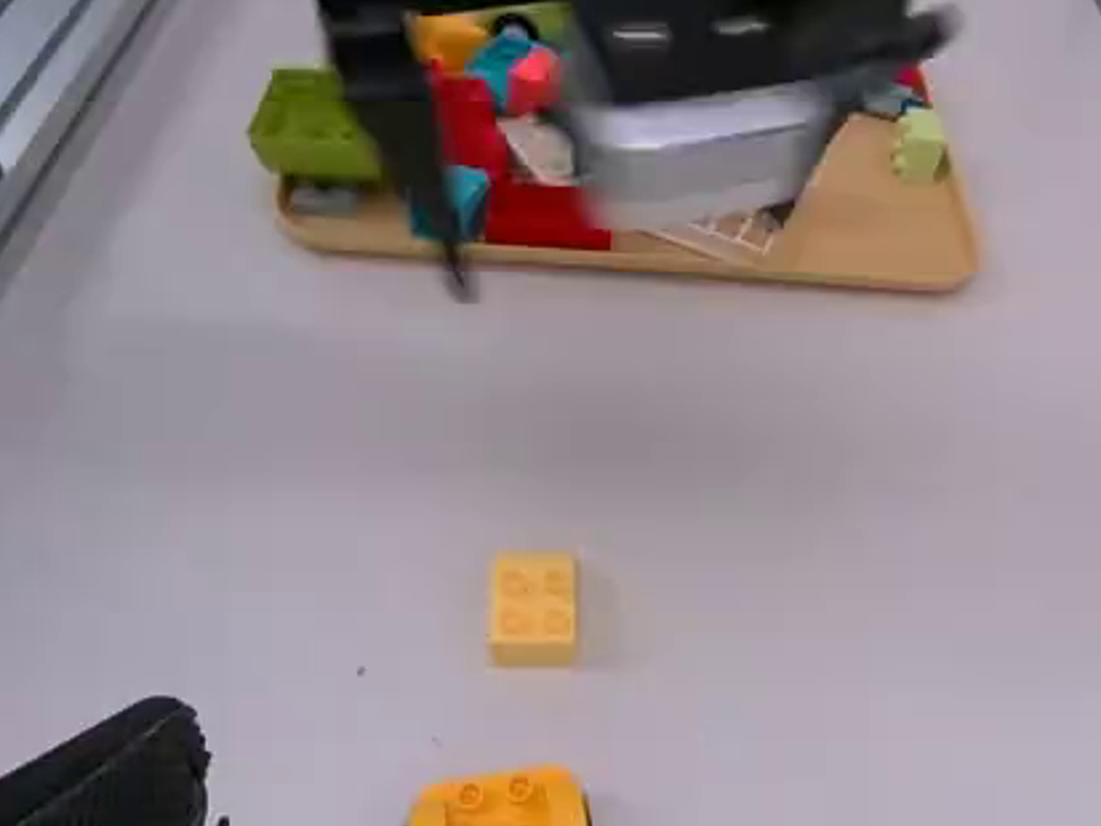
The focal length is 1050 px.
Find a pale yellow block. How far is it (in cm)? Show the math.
Position in the image: (534, 584)
Edge pixels: (534, 552), (534, 664)
Size in the image = 664 - 552 = 112 px
Physical size ≈ 4.3 cm
Distance from the camera = focal length · physical size / size in the image = 1050 · 4.3 / 112 = 40.3 cm
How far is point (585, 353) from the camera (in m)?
0.51
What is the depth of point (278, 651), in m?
0.39
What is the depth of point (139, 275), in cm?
50.2
